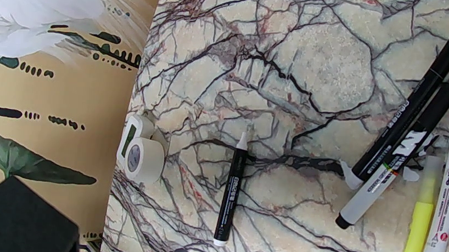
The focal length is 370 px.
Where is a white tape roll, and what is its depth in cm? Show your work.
Location: (145, 153)
Opposite edges: (141, 182), (148, 139)
Span in pixels = sqrt((148 - 141)**2 + (182 - 139)**2) = 44 px
Actual span ~ 6.5 cm
Distance from the camera = focal length * actual span / span in pixels = 370 * 6.5 / 44 = 54.7 cm
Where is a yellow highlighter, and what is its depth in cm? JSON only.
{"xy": [423, 212], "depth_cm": 24.2}
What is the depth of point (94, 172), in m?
0.706
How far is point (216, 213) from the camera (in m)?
0.422
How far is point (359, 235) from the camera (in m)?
0.288
